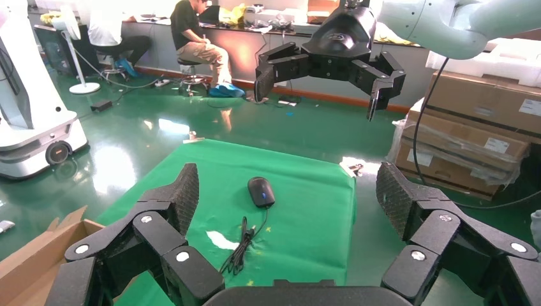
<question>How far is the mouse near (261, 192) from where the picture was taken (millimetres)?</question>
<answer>approximately 677 millimetres</answer>
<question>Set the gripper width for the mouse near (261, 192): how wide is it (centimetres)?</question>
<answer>approximately 5.6 centimetres</answer>
